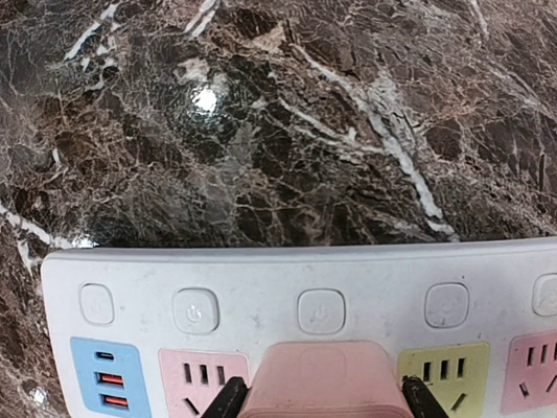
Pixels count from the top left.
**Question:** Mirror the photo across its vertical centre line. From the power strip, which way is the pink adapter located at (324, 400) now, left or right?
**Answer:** left

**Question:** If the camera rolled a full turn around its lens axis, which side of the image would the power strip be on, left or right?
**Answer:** left

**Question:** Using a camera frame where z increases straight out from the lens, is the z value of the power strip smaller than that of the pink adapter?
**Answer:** no

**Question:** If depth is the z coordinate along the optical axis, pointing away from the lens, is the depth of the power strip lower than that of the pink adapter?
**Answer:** no

